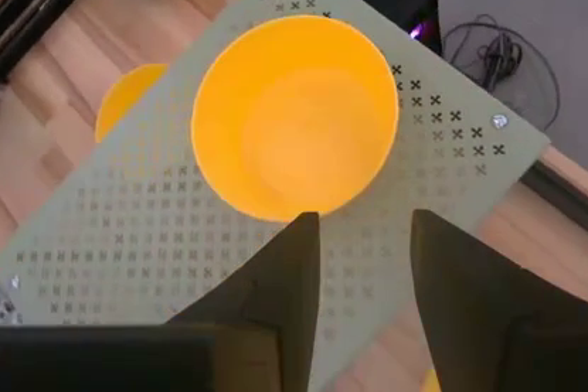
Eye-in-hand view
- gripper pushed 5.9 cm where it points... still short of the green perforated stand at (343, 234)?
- Yes
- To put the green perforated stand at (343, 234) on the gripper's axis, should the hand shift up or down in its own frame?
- Down
